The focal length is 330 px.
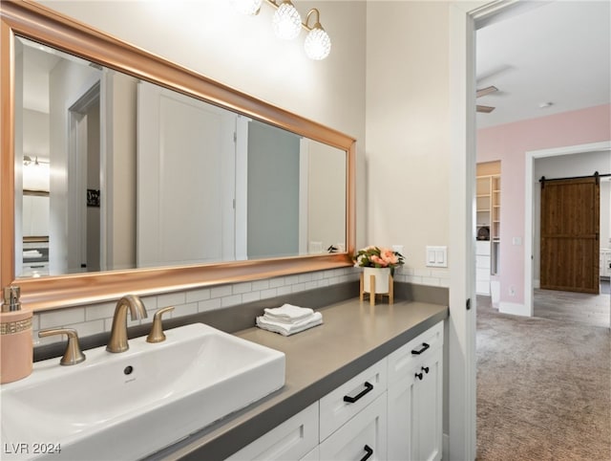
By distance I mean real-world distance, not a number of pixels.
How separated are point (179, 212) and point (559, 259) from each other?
26.5ft

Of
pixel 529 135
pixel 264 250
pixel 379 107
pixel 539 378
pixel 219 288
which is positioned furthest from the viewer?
pixel 529 135

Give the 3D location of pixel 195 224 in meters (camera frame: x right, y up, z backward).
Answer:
(-0.40, 0.02, -1.19)

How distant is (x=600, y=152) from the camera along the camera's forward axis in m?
6.29

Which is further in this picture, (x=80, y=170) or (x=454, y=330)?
(x=454, y=330)

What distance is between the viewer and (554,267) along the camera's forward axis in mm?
6914

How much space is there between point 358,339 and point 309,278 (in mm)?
519

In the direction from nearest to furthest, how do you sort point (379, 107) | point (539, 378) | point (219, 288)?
1. point (219, 288)
2. point (379, 107)
3. point (539, 378)

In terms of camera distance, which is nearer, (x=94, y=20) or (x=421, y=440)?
(x=94, y=20)

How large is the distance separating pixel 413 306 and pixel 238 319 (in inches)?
37.1

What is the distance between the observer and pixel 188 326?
1060 millimetres

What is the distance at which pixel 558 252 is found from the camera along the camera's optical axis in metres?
6.85

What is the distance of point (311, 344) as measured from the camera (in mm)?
1127

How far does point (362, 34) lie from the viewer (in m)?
2.05

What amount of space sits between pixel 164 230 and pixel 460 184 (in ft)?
4.63

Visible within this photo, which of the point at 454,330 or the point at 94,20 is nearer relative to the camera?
the point at 94,20

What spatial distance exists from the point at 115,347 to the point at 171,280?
11.3 inches

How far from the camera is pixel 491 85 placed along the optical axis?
152 inches

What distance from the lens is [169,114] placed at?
43.9 inches

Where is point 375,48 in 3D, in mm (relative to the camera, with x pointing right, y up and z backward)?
(437, 1132, -2045)

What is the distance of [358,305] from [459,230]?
646 millimetres

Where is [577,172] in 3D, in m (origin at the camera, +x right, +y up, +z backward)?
(5.41, 1.15, -6.54)

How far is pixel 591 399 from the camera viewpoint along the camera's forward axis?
2.38 meters
